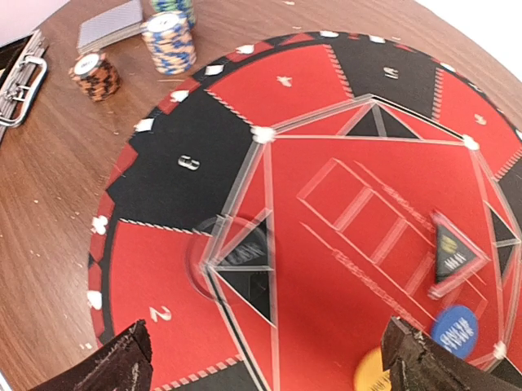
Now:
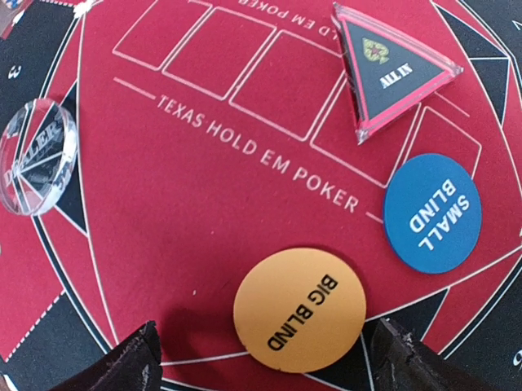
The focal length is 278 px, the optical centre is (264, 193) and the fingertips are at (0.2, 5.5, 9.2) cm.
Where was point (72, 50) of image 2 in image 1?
[258, 177]
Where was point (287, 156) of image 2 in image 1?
[397, 301]
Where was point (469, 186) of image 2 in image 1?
[475, 323]
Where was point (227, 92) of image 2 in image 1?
[374, 258]
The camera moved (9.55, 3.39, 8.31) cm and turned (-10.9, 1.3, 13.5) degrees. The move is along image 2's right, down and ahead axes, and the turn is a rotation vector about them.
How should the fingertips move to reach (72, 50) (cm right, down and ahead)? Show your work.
Match in image 1: (258, 177)
Lens distortion: too large to triangulate
Depth ≈ 11.8 cm
Right of the camera ≈ -11.0 cm
Down from the camera ≈ -8.2 cm
From the fingertips = (right, down, depth) − fingertips = (-11.0, -8.2, 11.8) − (0.2, 5.5, 9.2) = (-11.2, -13.7, 2.6) cm
If I closed now, would that point be between the fingertips? no
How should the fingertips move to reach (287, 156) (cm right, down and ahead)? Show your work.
Match in image 1: (397, 301)
Lens distortion: too large to triangulate
Depth ≈ 10.4 cm
Right of the camera = (x − centre x) × depth ÷ focal length = (287 − 264) × 10.4 ÷ 278 = 0.9 cm
Down from the camera = (y − centre y) × depth ÷ focal length = (156 − 193) × 10.4 ÷ 278 = -1.4 cm
From the fingertips = (right, down, depth) − fingertips = (0.9, -1.4, 10.4) − (0.2, 5.5, 9.2) = (0.7, -6.9, 1.2) cm
If I closed now, would that point be between the fingertips? no
